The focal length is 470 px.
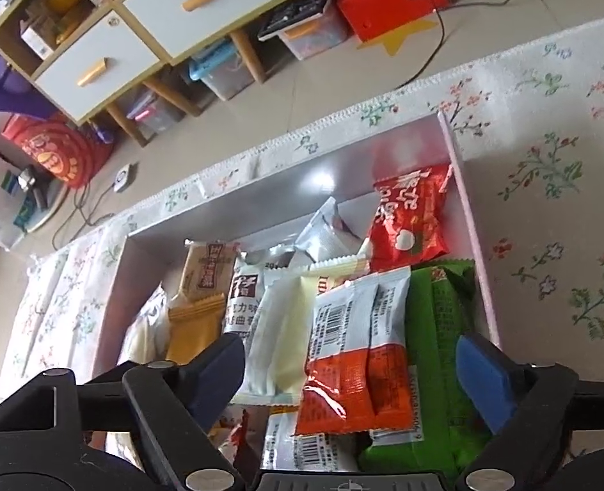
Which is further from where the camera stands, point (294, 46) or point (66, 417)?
point (294, 46)

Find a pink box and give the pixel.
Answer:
[467,227]

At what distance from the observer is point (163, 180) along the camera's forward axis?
3.757ft

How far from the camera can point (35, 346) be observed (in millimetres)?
438

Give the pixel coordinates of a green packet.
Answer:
(447, 361)

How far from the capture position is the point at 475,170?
0.848 feet

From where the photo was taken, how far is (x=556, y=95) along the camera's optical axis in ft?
0.818

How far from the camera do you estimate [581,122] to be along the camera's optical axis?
0.231 meters

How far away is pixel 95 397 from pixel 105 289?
0.349 metres

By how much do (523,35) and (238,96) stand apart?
0.703 m

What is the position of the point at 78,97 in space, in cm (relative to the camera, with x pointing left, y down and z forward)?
(60.6, -38.3, 113.3)

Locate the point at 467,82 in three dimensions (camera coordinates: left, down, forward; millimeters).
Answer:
(-111, -111, 298)

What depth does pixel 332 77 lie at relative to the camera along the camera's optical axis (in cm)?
97.7

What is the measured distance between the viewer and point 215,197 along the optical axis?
0.306m

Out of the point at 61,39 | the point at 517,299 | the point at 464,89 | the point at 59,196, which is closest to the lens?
the point at 517,299

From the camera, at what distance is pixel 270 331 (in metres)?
0.221

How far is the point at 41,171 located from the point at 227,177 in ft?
4.784

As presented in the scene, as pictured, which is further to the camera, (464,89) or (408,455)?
(464,89)

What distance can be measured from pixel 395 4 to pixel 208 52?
464mm
